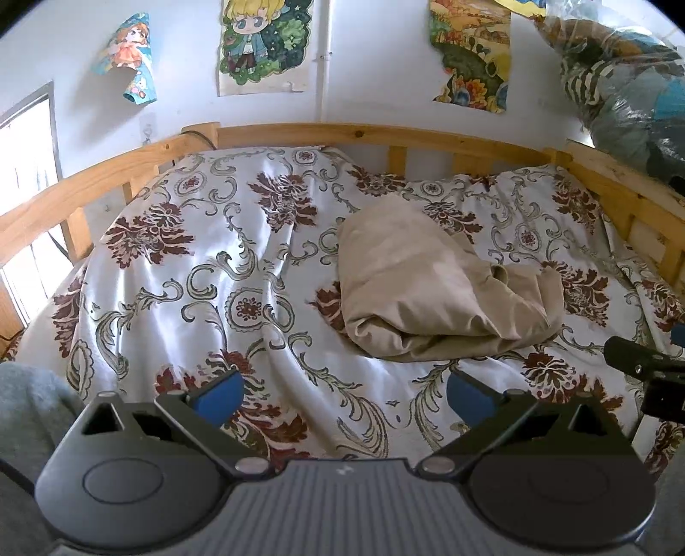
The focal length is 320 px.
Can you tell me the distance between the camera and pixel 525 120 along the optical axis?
2.530 feet

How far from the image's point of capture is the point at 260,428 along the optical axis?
0.27 metres

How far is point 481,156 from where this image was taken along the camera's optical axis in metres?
0.79

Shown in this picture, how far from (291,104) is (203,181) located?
0.40m

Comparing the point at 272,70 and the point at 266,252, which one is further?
the point at 272,70

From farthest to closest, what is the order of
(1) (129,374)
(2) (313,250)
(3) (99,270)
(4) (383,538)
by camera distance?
(2) (313,250)
(3) (99,270)
(1) (129,374)
(4) (383,538)

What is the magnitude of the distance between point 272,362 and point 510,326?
26.9 centimetres

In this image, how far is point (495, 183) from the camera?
736 millimetres

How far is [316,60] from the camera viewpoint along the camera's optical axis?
692mm

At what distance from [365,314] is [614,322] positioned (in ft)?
1.45

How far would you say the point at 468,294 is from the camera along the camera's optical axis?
35.2cm

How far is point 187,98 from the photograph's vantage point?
71.7 cm

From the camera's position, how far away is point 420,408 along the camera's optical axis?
0.984 ft

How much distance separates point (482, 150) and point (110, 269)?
908mm

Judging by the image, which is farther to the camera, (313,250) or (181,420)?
(313,250)

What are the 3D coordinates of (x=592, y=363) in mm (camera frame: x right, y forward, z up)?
(325, 319, -89)

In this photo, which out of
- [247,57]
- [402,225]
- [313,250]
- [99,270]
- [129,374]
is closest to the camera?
[129,374]

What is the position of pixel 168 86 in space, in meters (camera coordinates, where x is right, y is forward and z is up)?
(-0.530, 0.684, 0.628)

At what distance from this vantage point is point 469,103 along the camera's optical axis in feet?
2.49

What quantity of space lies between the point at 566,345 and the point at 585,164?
2.236 ft

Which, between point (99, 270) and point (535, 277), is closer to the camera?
point (99, 270)

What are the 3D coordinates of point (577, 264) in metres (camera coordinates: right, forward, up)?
(0.465, 0.511, 0.063)

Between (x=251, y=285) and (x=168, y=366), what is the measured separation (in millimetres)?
198
